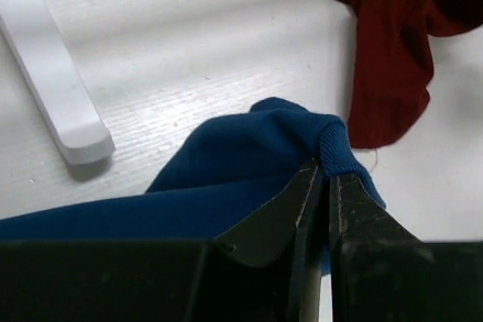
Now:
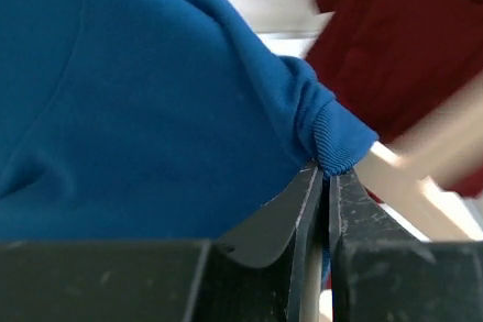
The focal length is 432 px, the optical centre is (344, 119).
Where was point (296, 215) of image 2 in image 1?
on the gripper
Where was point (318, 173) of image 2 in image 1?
on the gripper
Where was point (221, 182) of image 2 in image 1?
moved
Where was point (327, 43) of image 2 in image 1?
out of view
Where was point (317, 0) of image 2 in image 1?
out of view
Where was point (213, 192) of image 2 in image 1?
moved
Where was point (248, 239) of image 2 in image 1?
on the gripper
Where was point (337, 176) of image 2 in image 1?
on the gripper
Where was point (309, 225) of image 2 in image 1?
on the gripper
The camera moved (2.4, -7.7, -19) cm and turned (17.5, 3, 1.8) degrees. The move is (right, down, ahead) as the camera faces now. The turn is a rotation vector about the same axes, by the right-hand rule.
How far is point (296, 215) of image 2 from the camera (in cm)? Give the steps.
Same point in image 1: it moves with the camera, so can't triangulate
Depth by eye ≈ 9.2 cm
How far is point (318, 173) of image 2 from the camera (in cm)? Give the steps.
Same point in image 1: it moves with the camera, so can't triangulate
Depth by eye ≈ 12.7 cm
